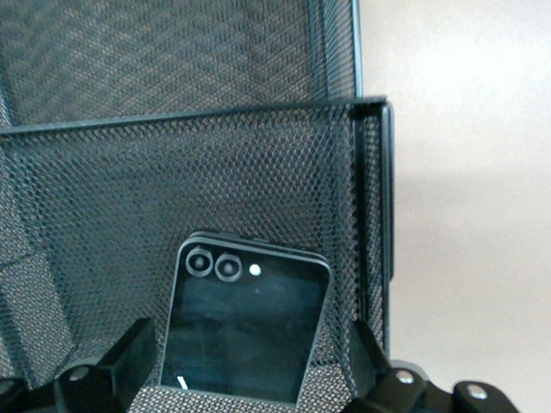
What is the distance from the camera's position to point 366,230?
159 millimetres

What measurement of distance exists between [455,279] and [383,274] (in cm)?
21.2

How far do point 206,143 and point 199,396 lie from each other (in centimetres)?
18.9

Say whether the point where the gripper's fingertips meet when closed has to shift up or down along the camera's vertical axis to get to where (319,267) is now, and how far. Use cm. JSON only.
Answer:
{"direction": "up", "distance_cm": 3.2}

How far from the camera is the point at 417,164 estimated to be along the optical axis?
0.291 meters

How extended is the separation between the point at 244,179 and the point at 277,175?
28 mm

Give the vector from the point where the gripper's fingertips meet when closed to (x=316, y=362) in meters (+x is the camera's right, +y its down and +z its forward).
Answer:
(0.041, 0.063, 0.098)

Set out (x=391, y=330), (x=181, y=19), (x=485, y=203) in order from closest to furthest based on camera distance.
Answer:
(x=181, y=19)
(x=485, y=203)
(x=391, y=330)

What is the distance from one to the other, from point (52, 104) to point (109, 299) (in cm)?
17.0

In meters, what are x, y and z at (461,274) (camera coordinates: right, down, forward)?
(0.178, 0.065, 0.322)

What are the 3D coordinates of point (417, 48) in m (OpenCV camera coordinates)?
(0.113, -0.129, 0.267)

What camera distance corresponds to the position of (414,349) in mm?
340

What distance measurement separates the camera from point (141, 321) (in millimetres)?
144

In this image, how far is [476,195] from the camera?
302mm

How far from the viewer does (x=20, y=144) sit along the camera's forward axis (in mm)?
132

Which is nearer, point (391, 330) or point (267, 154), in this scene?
point (267, 154)

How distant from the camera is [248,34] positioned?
0.255 m

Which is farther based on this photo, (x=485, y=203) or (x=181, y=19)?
(x=485, y=203)

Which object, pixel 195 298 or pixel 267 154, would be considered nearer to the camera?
pixel 195 298

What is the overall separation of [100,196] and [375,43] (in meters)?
0.256

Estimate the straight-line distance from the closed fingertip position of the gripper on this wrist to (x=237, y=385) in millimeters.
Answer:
31

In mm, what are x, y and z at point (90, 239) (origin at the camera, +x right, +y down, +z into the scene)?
(-159, 27, 282)

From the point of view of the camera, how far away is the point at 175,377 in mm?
166

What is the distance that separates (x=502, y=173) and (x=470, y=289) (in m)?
0.116

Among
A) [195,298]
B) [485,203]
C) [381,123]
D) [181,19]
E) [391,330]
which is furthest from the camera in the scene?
[391,330]

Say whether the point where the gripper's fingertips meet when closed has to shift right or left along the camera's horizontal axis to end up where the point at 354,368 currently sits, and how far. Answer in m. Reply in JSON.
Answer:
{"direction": "right", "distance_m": 0.043}

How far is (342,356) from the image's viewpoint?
25.2cm
